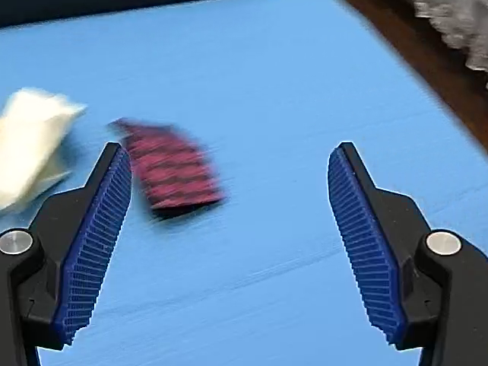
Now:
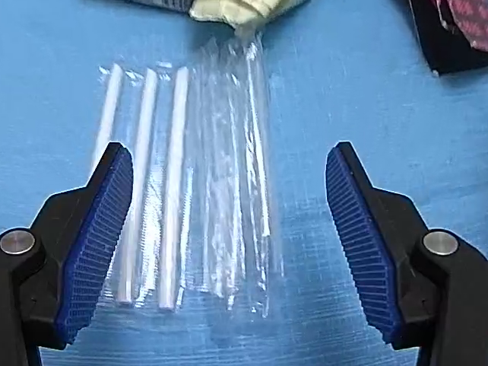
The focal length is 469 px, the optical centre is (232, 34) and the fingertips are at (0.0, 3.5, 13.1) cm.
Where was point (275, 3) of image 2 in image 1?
[20, 195]
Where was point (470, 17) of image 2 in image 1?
[167, 181]
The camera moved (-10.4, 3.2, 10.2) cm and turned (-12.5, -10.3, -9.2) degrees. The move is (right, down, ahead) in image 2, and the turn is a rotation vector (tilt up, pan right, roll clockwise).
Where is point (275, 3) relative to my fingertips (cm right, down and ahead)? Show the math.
Same point in image 1: (20, 195)
Lens distortion: too large to triangulate
Depth ≈ 17.6 cm
Right of the camera = (x - centre x) × depth / focal length = (275 - 232) × 17.6 / 469 = 1.6 cm
Down from the camera = (y - centre y) × depth / focal length = (3 - 34) × 17.6 / 469 = -1.2 cm
From the fingertips = (right, down, depth) - fingertips = (1.6, -1.2, 17.6) - (0.0, 3.5, 13.1) = (1.6, -4.7, 4.5) cm
Between the fingers? no
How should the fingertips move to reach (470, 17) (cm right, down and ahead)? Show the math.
Same point in image 1: (167, 181)
Lens distortion: too large to triangulate
Depth ≈ 19.0 cm
Right of the camera ≈ 10.7 cm
Down from the camera ≈ -0.8 cm
From the fingertips = (right, down, depth) - fingertips = (10.7, -0.8, 19.0) - (0.0, 3.5, 13.1) = (10.7, -4.3, 5.9) cm
Between the fingers? no
